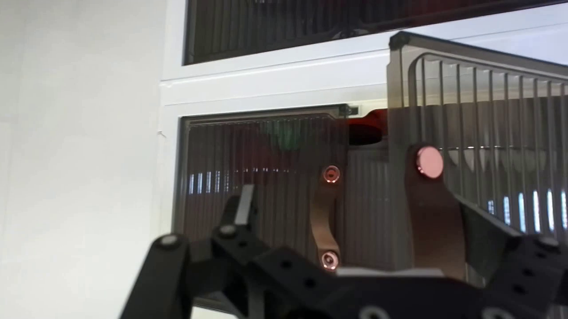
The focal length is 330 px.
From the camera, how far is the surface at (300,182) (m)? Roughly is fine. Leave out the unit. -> 0.31
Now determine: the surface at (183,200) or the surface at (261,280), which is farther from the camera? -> surface at (183,200)
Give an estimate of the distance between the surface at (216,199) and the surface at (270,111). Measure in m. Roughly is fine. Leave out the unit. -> 0.11
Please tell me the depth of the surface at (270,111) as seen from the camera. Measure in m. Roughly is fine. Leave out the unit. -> 0.33
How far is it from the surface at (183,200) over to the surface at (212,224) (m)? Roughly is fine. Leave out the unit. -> 0.05
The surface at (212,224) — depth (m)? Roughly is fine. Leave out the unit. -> 0.35
